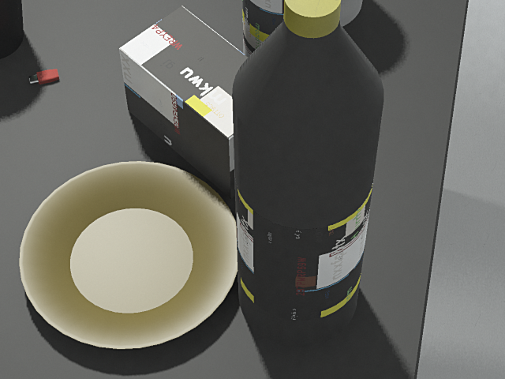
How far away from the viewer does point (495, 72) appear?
2150 mm

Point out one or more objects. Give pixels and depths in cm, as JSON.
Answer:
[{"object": "box", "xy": [185, 91], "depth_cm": 88.8}, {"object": "plug", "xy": [44, 76], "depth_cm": 99.3}]

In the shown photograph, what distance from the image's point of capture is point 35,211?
921 millimetres

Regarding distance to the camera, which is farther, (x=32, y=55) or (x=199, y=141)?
(x=32, y=55)

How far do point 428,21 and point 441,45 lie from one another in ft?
0.095

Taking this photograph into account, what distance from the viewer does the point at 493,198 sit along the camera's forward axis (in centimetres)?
199.1

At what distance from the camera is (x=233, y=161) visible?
0.889 meters

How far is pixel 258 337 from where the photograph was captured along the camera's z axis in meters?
0.856

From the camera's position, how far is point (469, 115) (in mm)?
2093

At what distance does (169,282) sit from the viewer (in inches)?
34.60

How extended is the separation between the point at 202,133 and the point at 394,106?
0.588 feet

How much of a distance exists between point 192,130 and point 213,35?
78mm

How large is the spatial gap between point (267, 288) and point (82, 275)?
16.2 cm

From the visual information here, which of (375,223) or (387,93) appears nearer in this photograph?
(375,223)

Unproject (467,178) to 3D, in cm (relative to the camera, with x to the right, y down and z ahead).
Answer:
(36.5, -1.9, 201.5)

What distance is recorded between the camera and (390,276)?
2.903 feet

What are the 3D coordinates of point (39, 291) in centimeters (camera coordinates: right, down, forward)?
(-15.5, 7.4, 86.3)

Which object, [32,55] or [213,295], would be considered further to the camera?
[32,55]
